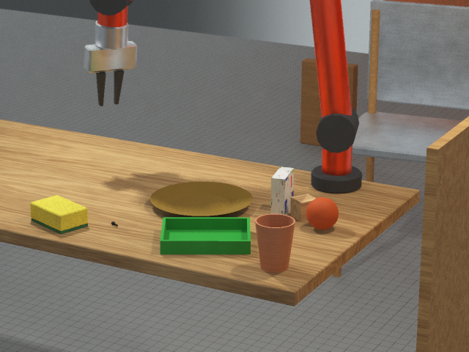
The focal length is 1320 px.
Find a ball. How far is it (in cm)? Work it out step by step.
Pixel: (322, 213)
Edge pixels: (306, 213), (338, 213)
Size in the image = 338 - 306 = 32 px
True size ≈ 6.4 cm
Depth = focal length * true size / size in the image = 1320 * 6.4 / 32 = 264.0 cm
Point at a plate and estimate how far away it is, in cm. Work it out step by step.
Pixel: (201, 199)
Edge pixels: (150, 199), (252, 199)
Size in the image = 252 - 150 = 102 px
True size ≈ 21.9 cm
Depth = focal length * true size / size in the image = 1320 * 21.9 / 102 = 283.4 cm
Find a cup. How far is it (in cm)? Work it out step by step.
Pixel: (275, 241)
Edge pixels: (275, 214), (275, 272)
Size in the image = 272 - 214 = 58 px
True size ≈ 11.3 cm
Depth = focal length * true size / size in the image = 1320 * 11.3 / 58 = 257.2 cm
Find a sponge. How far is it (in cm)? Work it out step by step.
Pixel: (58, 214)
Edge pixels: (30, 202), (86, 226)
Size in the image = sqrt((86 - 30)^2 + (226 - 202)^2) = 61 px
True size ≈ 12.9 cm
Depth = focal length * true size / size in the image = 1320 * 12.9 / 61 = 279.1 cm
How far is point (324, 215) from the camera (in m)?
2.670
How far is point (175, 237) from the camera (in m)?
2.657
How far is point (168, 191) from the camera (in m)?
2.887
